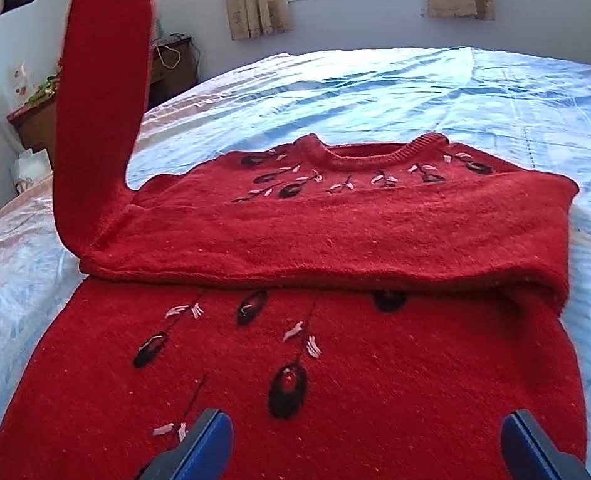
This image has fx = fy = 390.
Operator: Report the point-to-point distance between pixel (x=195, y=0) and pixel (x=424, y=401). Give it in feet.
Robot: 9.1
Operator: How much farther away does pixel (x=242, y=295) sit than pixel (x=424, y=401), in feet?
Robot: 0.3
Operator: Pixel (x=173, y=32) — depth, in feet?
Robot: 7.7
